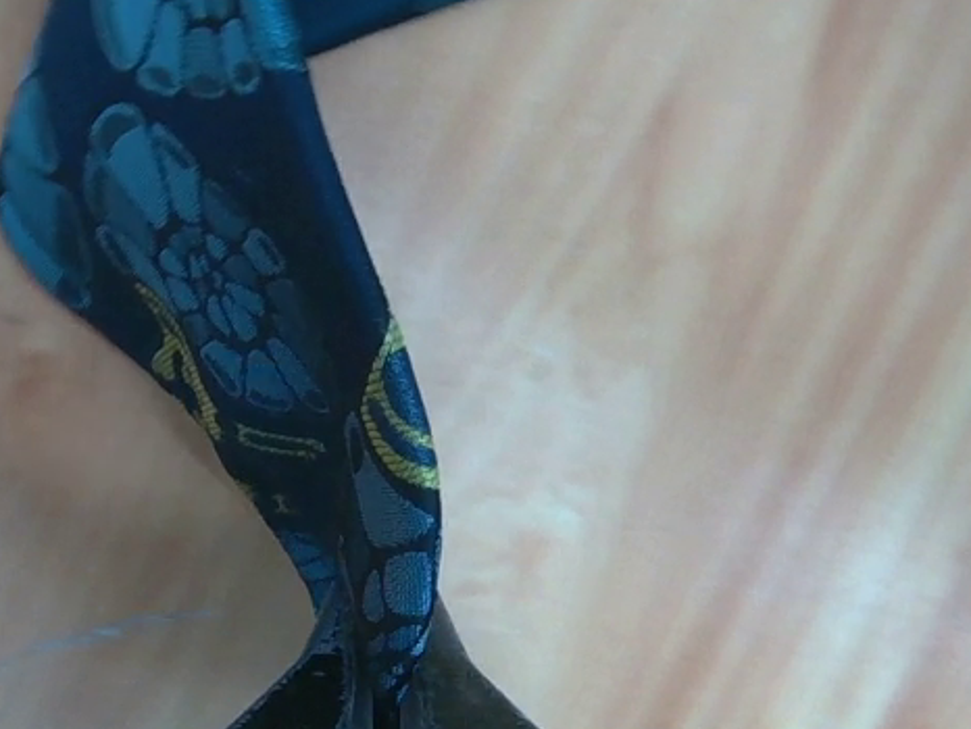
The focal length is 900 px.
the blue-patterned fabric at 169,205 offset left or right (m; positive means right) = -0.030
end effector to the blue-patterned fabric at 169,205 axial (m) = 0.027
